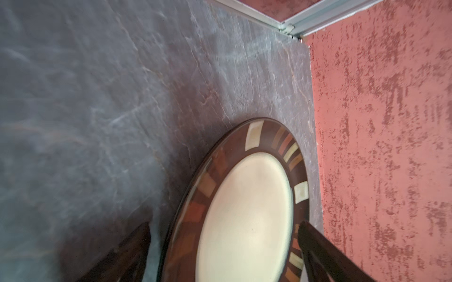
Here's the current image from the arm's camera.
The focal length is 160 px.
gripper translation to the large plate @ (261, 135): 0.04 m right, then 0.02 m up, then 0.08 m forward.
